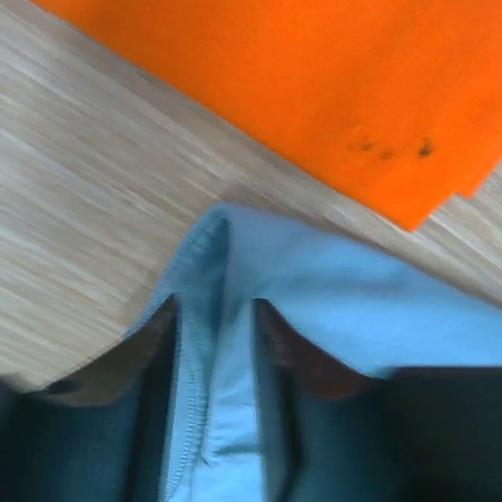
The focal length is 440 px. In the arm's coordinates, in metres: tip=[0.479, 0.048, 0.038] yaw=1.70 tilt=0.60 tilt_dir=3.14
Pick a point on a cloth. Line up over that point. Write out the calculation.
Cloth: pixel (394, 90)
Going straight down, the gripper lands at: (214, 290)
Gap right in the image ≈ 0.057 m
Gap up in the image ≈ 0.071 m
Image right, in the arm's axes = (cos(yaw), sin(yaw)) = (cos(1.70), sin(1.70)) = (-0.129, 0.992)
Image up, in the arm's axes = (-sin(yaw), cos(yaw)) = (-0.992, -0.129)
Move = gap right × image right + gap up × image up = 0.057 × (-0.129, 0.992) + 0.071 × (-0.992, -0.129) = (-0.078, 0.047) m
Goal = tip + move = (0.479, 0.048) + (-0.078, 0.047) = (0.401, 0.095) m
Length of the move = √((-0.078)² + 0.047²) = 0.091 m
Already lined up (within 0.02 m)? 0.091 ≥ 0.02, so no
